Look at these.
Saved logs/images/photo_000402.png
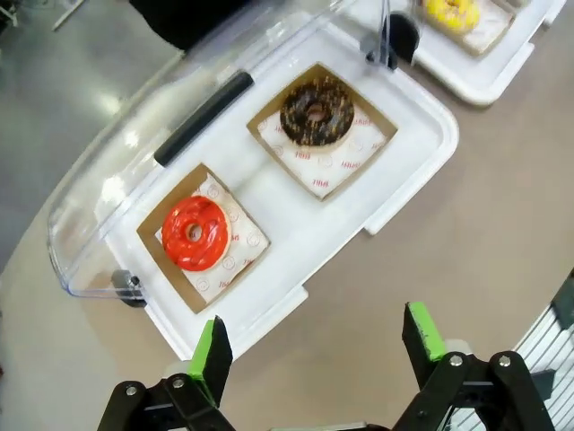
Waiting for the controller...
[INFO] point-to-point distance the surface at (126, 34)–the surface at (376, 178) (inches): 81.0
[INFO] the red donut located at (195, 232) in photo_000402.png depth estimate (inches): 15.4
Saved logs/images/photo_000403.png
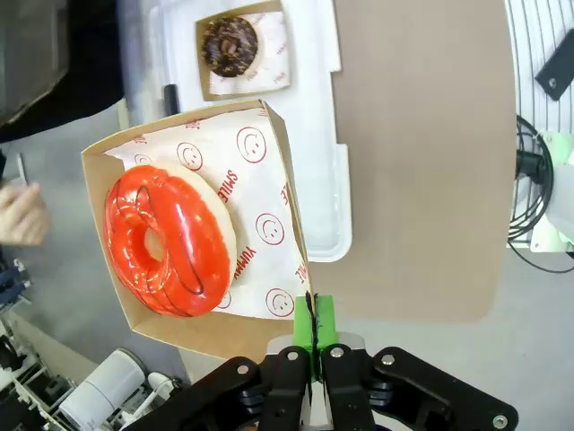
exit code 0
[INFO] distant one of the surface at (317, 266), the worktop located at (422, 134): surface at (317, 266)
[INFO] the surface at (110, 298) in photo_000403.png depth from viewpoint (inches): 90.2
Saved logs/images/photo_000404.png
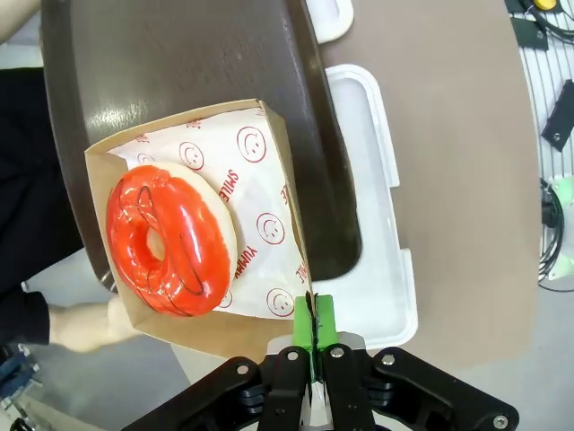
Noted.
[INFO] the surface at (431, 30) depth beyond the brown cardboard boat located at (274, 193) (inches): 8.7
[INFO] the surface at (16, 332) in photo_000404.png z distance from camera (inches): 14.3
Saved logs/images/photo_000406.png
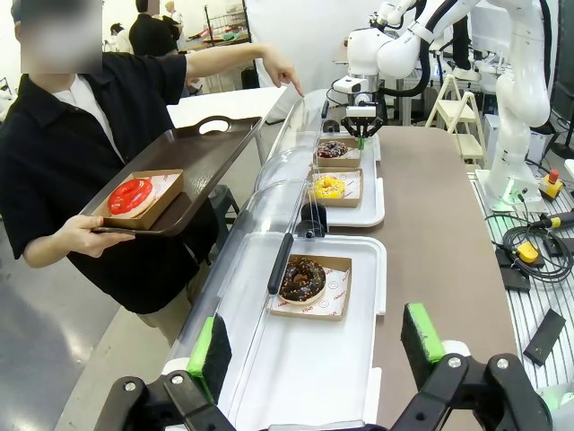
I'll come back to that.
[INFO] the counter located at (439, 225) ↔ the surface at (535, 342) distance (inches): 14.2
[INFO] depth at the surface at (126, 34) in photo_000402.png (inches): 65.7
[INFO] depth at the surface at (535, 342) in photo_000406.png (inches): 20.8
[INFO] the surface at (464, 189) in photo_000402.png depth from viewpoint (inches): 14.4
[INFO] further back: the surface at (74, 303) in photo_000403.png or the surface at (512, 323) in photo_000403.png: surface at (74, 303) in photo_000403.png
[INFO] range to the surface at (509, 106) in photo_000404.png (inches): 15.1
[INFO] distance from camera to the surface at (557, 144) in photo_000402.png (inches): 13.6
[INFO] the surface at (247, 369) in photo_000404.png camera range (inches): 3.8
